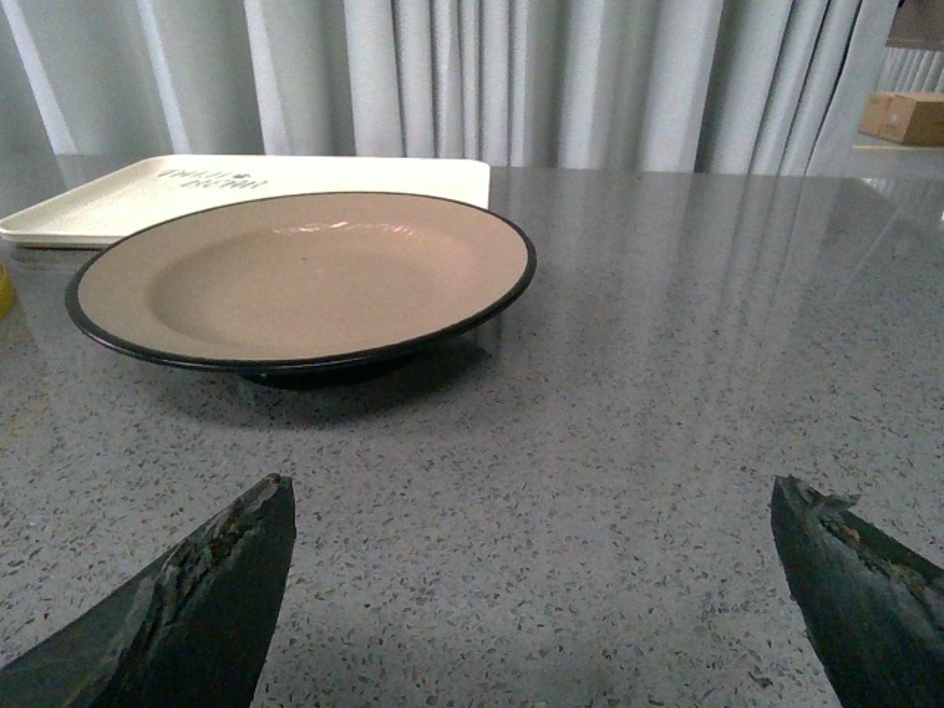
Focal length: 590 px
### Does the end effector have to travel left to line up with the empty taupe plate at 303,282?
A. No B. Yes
B. Yes

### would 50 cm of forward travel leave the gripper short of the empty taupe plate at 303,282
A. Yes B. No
B. No

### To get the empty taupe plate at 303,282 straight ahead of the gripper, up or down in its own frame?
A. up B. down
B. down

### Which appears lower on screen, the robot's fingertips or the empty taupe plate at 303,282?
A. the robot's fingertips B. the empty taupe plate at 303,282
A. the robot's fingertips

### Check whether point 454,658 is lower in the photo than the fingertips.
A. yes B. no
A. yes

